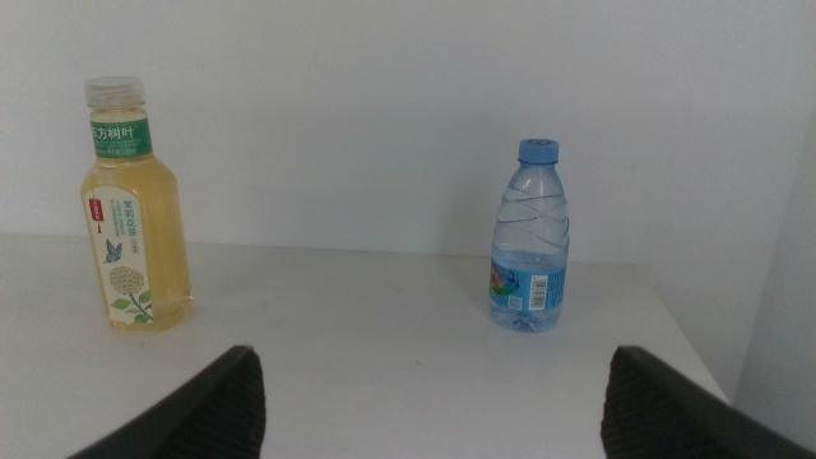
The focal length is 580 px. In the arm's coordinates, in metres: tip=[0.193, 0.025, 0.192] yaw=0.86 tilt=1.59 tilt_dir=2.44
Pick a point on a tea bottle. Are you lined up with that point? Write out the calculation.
Tea bottle: pixel (129, 211)
Going straight down, the gripper lands: below the picture
Gap right in the picture ≈ -0.221 m
Gap up in the picture ≈ 0.322 m
Picture right, in the arm's axes = (cos(yaw), sin(yaw)) = (cos(0.86), sin(0.86)) = (0.652, 0.758)
Picture up, in the arm's axes = (-sin(yaw), cos(yaw)) = (-0.758, 0.652)
Move = gap right × picture right + gap up × picture up = -0.221 × (0.652, 0.758) + 0.322 × (-0.758, 0.652) = (-0.388, 0.042) m
Target = tip + move = (0.193, 0.025) + (-0.388, 0.042) = (-0.195, 0.067) m
Distance to move = √((-0.388)² + 0.042²) = 0.390 m
Lined up (within 0.02 m)? 0.390 ≥ 0.02, so no
